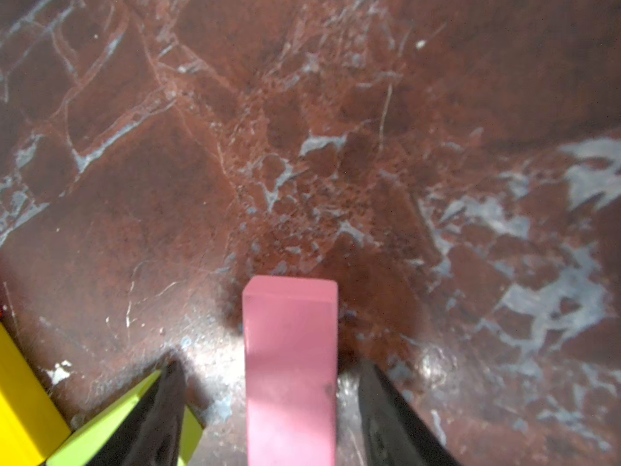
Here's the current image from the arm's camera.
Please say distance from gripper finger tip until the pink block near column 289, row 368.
6 millimetres
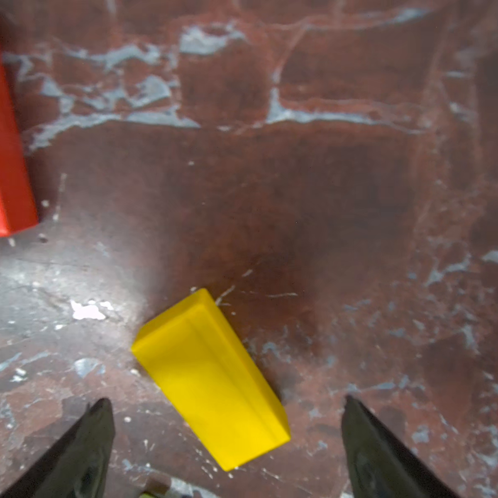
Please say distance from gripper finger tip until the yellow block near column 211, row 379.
11 millimetres
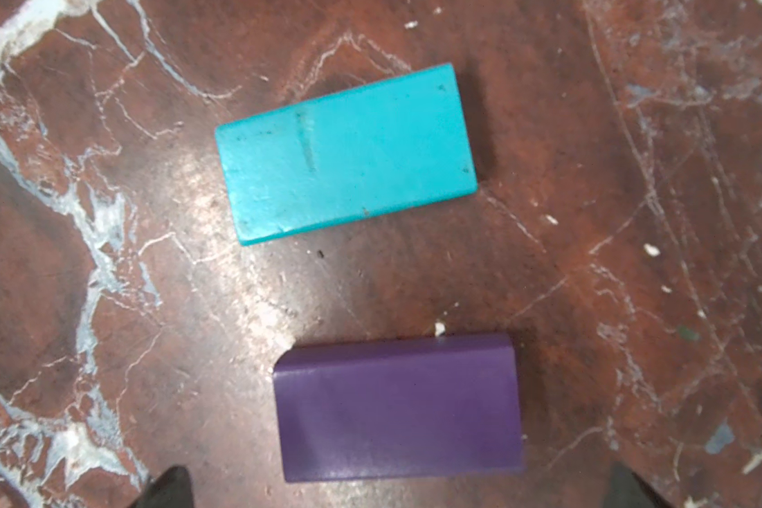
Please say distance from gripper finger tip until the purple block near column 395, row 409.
21 millimetres
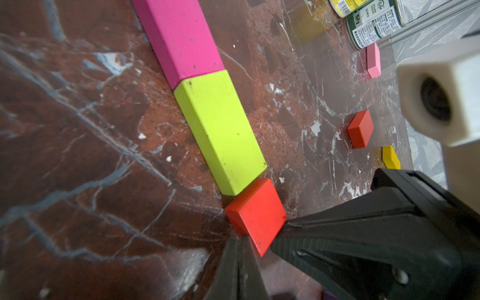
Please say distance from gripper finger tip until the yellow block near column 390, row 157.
349 millimetres
